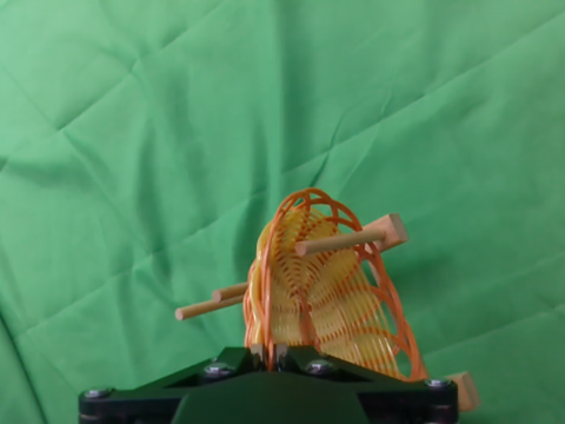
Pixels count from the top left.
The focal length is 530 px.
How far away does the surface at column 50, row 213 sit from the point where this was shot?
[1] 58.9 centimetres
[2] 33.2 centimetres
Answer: 1
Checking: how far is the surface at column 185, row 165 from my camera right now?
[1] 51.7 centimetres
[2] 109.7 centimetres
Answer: 1
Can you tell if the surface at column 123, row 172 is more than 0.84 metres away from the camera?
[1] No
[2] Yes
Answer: 1
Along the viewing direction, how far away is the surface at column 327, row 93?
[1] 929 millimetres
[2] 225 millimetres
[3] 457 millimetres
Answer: 3
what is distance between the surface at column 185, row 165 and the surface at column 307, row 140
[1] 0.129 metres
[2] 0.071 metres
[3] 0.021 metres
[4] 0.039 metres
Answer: 1
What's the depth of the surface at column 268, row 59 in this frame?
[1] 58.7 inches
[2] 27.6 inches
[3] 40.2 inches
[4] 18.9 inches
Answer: 4
